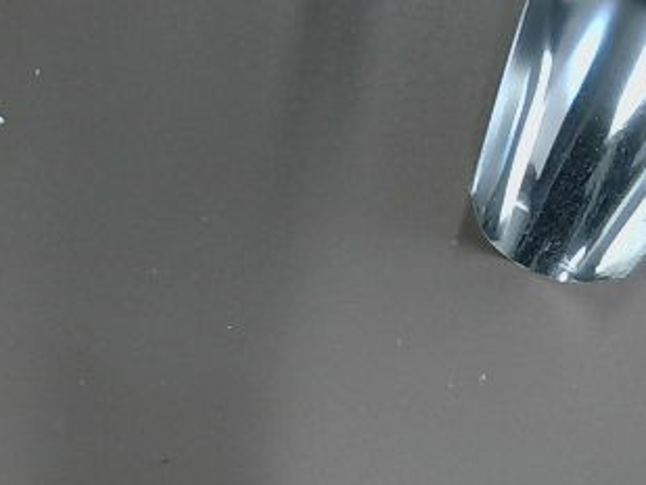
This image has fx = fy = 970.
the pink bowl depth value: no pink bowl in this image
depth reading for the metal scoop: 354 mm
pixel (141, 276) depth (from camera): 384 mm
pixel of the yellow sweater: yellow sweater not visible
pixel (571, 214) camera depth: 360 mm
